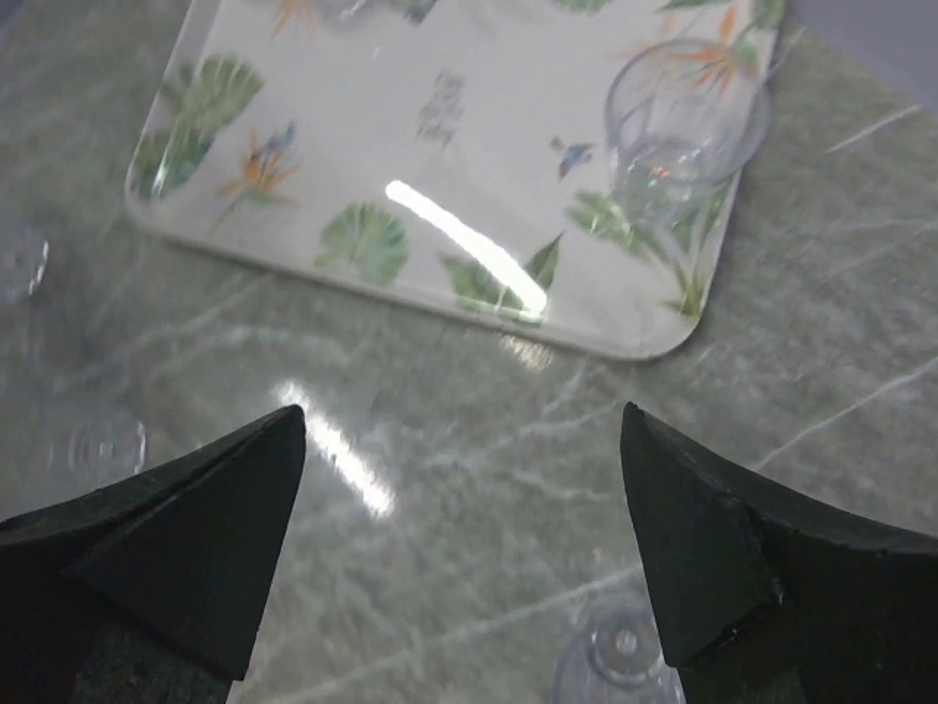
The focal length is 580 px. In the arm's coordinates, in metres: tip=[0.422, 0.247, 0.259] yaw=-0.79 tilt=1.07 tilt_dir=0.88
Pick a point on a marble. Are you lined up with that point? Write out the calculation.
Marble: pixel (460, 524)
Spot straight below the gripper: (539, 444)
Gap right in the image ≈ -0.054 m
Gap up in the image ≈ -0.053 m
Image right, in the arm's axes = (cos(yaw), sin(yaw)) = (cos(-0.79), sin(-0.79)) = (0.704, -0.710)
Image up, in the arm's axes = (-sin(yaw), cos(yaw)) = (0.710, 0.704)
Move = gap right · image right + gap up · image up = -0.054 · (0.704, -0.710) + (-0.053) · (0.710, 0.704) = (-0.076, 0.001) m
New position = tip + move = (0.422, 0.247) + (-0.076, 0.001) = (0.346, 0.248) m
Length of the move = √((-0.076)² + 0.001²) = 0.076 m
Lined up (within 0.02 m)? 0.076 ≥ 0.02, so no
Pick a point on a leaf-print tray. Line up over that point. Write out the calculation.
Leaf-print tray: pixel (402, 150)
Spot straight below the gripper: (539, 444)
Gap right in the image ≈ -0.098 m
Gap up in the image ≈ 0.214 m
Image right, in the arm's axes = (cos(yaw), sin(yaw)) = (cos(-0.79), sin(-0.79)) = (0.704, -0.710)
Image up, in the arm's axes = (-sin(yaw), cos(yaw)) = (0.710, 0.704)
Move = gap right · image right + gap up · image up = -0.098 · (0.704, -0.710) + 0.214 · (0.710, 0.704) = (0.083, 0.220) m
New position = tip + move = (0.422, 0.247) + (0.083, 0.220) = (0.505, 0.467) m
Length of the move = √(0.083² + 0.220²) = 0.235 m
Lined up already (within 0.02 m)? 0.235 ≥ 0.02, so no
